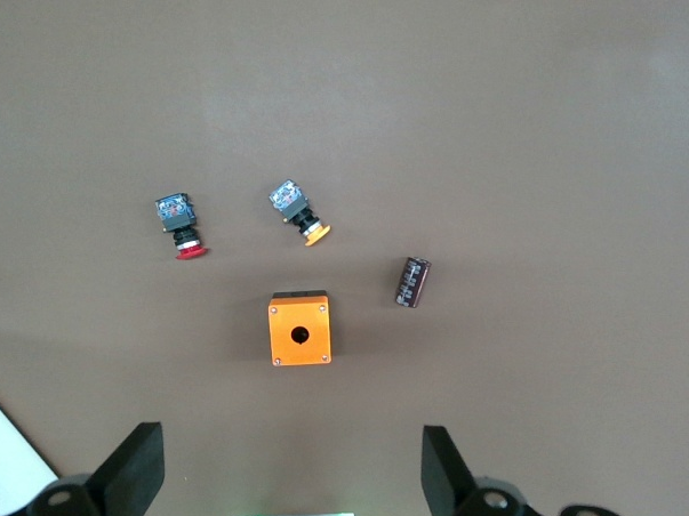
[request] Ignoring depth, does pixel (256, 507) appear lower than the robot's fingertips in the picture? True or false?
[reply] True
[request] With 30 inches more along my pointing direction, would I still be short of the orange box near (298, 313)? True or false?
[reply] False
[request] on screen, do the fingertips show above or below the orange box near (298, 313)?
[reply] Below
